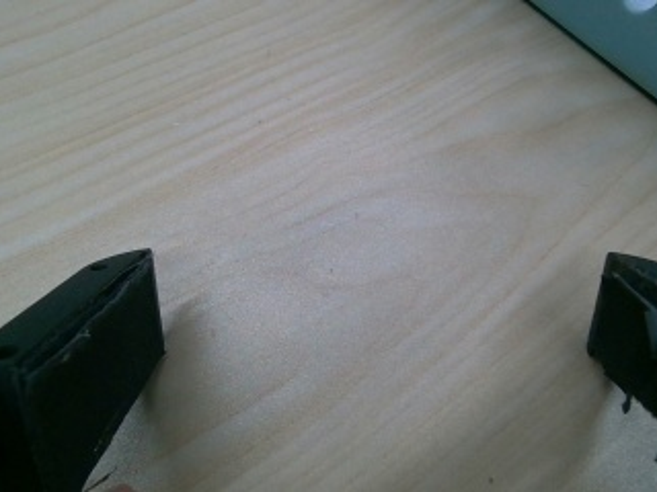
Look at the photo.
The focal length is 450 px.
[request] the depth at the table at pixel (311, 154)? Give it in meters.
[reply] ~0.149 m
[request] Hey, which is nearer the camera, pixel (456, 472) or pixel (577, 97)?
[reply] pixel (456, 472)
[request] Report the depth value at pixel (214, 113). Give it in meters.
[reply] ~0.154 m
[request] What's the z-distance of pixel (465, 298) from the camera? Give it in meters.
[reply] ~0.133 m
[request] How far is pixel (48, 162) from me, looking through this camera? Give it in meters.
[reply] ~0.143 m
[request] In this picture, how far from the camera is pixel (415, 105)? Give it in meters.
[reply] ~0.160 m
[request] So how far away from us is pixel (21, 115) in this picture? Give it in meters.
[reply] ~0.150 m
[request] Could you work out the distance between the table at pixel (311, 154) and pixel (21, 115)? Give it in meters.
[reply] ~0.099 m
